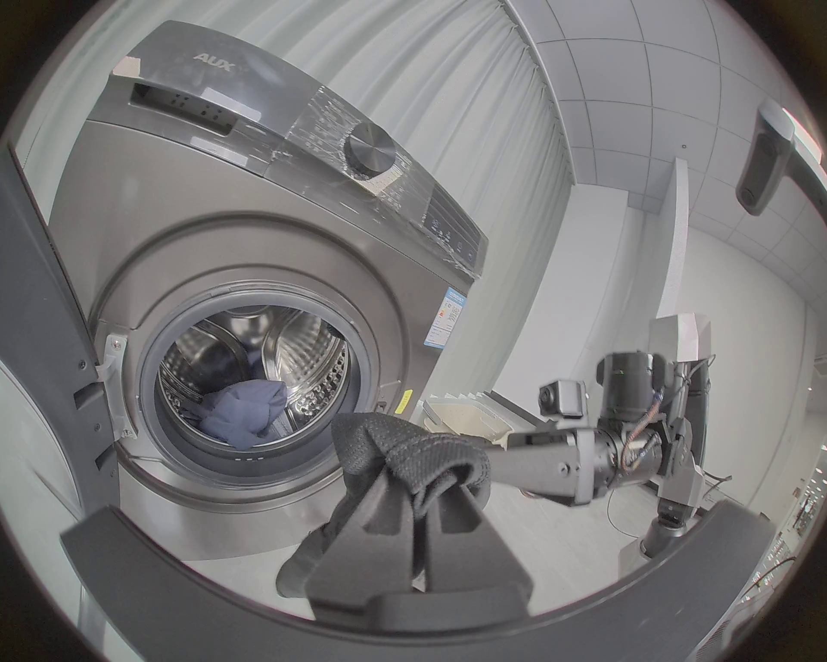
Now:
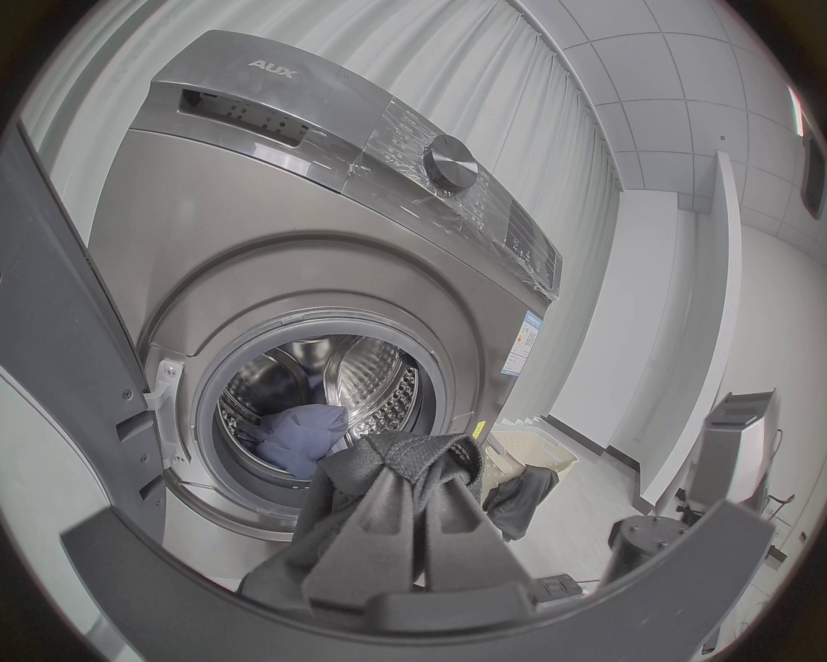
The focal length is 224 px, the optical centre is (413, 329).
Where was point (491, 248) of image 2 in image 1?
[409, 228]
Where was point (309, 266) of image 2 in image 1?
[236, 243]
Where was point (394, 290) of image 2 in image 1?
[314, 265]
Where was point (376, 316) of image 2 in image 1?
[297, 289]
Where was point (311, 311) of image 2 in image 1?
[238, 284]
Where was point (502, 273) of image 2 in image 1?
[421, 251]
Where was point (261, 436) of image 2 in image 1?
[204, 413]
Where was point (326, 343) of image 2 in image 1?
[263, 319]
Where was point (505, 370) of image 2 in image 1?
[428, 342]
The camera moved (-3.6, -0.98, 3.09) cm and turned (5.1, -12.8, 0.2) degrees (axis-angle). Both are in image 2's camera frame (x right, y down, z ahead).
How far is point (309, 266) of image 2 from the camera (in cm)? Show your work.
Same point in image 1: (236, 243)
Lens distortion: too large to triangulate
Depth by eye: about 17.9 cm
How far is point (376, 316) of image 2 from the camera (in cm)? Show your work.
Same point in image 1: (297, 289)
Lens distortion: too large to triangulate
Depth by eye: about 22.0 cm
